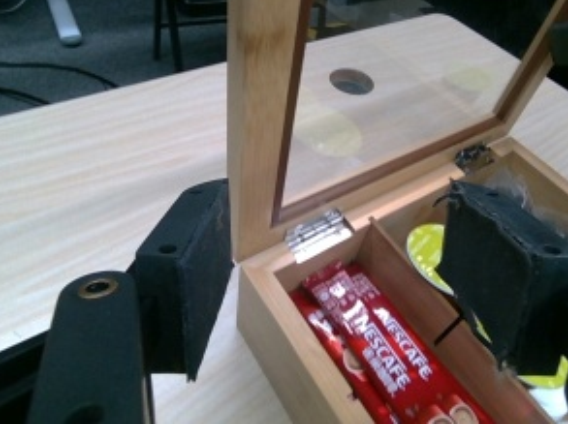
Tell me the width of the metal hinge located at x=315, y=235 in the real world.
1.8 cm
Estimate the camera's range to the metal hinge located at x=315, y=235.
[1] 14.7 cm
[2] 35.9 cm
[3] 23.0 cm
[3] 23.0 cm
